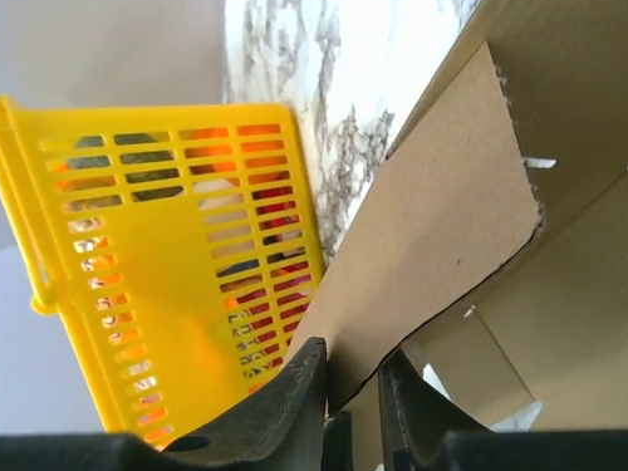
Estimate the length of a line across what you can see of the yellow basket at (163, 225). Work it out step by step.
True size ≈ 24.2 cm
Opposite edges: (32, 283), (308, 192)
Size in the image = √((308 − 32)² + (283 − 192)²) = 291 px
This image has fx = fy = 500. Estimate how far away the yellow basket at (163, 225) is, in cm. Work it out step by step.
Distance from the camera = focal length × true size ÷ size in the image = 500 × 24.2 ÷ 291 = 41.6 cm
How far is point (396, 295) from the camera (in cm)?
12.1
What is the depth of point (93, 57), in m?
0.56
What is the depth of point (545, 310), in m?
0.24
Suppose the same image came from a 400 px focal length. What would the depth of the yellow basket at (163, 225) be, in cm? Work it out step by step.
Distance from the camera = focal length × true size ÷ size in the image = 400 × 24.2 ÷ 291 = 33.3 cm
